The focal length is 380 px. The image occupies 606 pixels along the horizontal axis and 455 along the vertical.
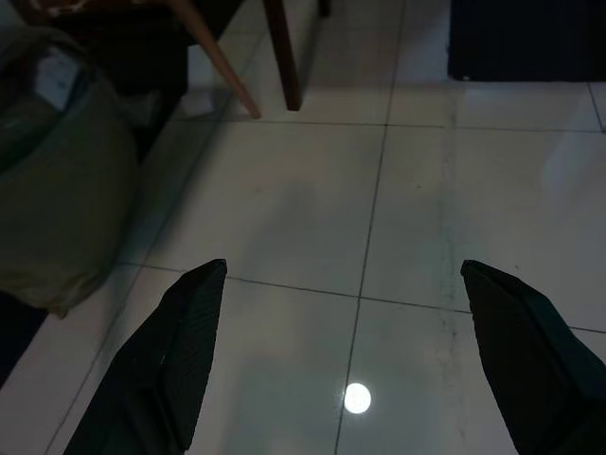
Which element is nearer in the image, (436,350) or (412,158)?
(436,350)

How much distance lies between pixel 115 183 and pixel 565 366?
3.076 feet

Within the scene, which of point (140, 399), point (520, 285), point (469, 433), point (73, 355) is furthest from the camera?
point (73, 355)

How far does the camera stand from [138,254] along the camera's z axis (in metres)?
0.97

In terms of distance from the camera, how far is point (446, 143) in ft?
3.26

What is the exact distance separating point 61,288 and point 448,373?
2.771ft

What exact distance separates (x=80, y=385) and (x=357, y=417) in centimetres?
58.2

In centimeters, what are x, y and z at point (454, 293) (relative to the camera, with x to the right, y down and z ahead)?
(30.1, 14.0, 76.8)

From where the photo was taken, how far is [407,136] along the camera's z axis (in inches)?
40.75

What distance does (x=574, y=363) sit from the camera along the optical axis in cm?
7.0

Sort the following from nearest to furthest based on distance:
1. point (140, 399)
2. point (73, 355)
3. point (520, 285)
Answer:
point (140, 399)
point (520, 285)
point (73, 355)

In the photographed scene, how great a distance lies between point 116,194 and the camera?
0.88 metres

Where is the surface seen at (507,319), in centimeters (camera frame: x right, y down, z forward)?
(4.6, 2.2, 8.7)

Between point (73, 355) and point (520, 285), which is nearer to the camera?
point (520, 285)

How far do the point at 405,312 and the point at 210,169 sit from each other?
66.0 cm

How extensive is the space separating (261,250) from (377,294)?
0.934ft

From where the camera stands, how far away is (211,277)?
97 millimetres

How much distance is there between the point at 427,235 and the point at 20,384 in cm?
94.3

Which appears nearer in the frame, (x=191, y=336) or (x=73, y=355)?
(x=191, y=336)

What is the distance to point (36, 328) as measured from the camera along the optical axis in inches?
36.27

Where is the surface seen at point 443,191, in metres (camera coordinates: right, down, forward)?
(0.332, -0.073, 0.912)

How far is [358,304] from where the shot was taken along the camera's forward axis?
79.2 cm

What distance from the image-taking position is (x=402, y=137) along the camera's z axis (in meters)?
1.03
